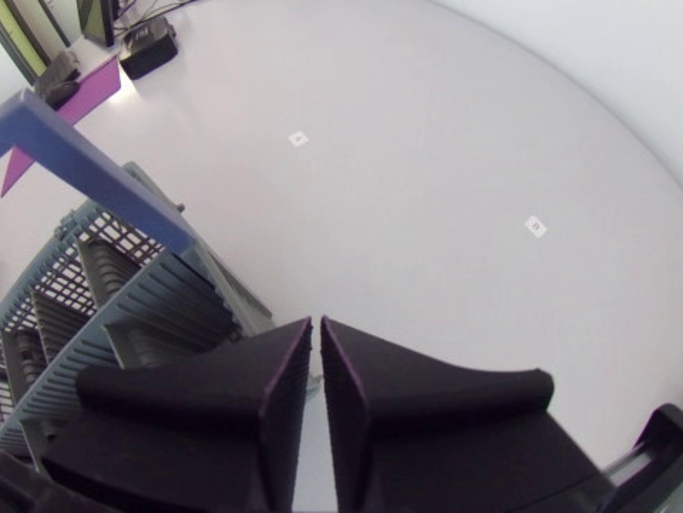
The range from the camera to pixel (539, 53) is 34.4 centimeters.
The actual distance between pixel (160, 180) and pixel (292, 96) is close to 17.5 centimeters.
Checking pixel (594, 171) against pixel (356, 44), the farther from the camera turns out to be pixel (356, 44).
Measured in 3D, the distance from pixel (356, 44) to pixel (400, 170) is 23.4 centimeters.
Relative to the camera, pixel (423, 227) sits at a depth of 24.8 centimeters.
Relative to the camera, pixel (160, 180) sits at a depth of 30.1 centimeters.
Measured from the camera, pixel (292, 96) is 33.3 centimeters away.
